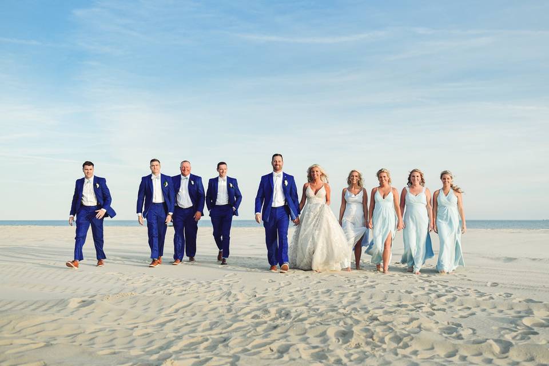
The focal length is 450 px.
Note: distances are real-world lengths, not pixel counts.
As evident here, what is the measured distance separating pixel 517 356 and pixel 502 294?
2.66 meters

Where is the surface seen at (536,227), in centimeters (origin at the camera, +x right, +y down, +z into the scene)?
(2639, 453, 4559)

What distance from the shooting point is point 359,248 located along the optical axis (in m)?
9.14

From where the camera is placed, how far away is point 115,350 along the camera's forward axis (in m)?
4.00

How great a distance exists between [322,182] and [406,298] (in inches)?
135

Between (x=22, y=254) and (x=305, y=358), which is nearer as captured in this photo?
(x=305, y=358)

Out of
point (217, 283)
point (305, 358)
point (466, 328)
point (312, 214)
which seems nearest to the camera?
point (305, 358)

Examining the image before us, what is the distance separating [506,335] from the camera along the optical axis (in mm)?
4359

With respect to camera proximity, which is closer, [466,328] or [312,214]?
[466,328]

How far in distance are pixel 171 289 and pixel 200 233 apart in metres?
17.4

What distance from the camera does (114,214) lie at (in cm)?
928

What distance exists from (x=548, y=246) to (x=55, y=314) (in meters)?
13.6

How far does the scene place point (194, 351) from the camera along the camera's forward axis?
3.95m

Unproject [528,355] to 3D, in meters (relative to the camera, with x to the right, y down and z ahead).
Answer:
(2.15, 1.47, 3.83)

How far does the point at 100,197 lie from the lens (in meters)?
9.35

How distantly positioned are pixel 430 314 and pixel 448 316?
19cm

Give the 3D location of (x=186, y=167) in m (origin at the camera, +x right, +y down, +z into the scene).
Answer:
(-2.01, -0.36, 10.30)

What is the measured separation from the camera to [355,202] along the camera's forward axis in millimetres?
9070

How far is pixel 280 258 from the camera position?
862cm

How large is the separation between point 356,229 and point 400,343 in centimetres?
492

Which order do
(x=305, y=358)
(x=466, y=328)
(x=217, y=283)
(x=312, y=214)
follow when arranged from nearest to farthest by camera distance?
(x=305, y=358) → (x=466, y=328) → (x=217, y=283) → (x=312, y=214)

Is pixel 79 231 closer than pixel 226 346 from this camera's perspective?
No

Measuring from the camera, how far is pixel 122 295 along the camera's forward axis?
20.5 ft
